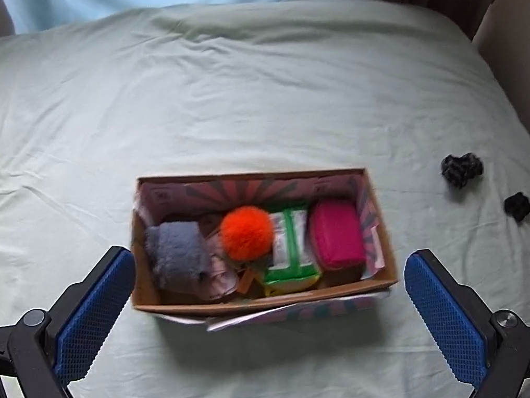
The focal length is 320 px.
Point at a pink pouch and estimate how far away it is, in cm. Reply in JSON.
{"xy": [337, 232], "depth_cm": 43.1}
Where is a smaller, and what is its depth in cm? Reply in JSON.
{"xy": [518, 205], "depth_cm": 49.4}
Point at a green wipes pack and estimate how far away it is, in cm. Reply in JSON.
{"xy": [291, 250], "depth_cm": 40.8}
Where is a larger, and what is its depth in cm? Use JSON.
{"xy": [462, 170], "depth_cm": 50.6}
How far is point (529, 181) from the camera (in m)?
0.55
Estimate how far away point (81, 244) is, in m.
0.43
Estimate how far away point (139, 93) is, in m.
0.60
